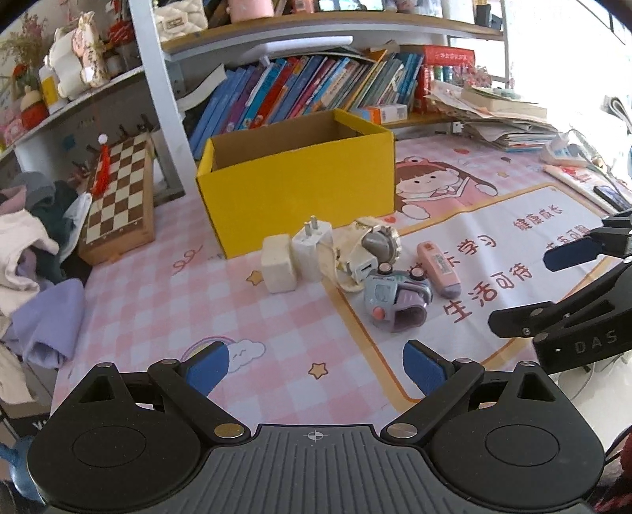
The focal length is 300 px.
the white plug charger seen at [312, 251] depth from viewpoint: 0.290 m
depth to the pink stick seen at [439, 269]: 0.282 m
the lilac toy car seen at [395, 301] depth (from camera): 0.242 m
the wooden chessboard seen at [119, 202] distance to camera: 0.427 m
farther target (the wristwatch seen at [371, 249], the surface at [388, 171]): The surface at [388, 171]
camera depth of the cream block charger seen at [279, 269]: 0.291 m
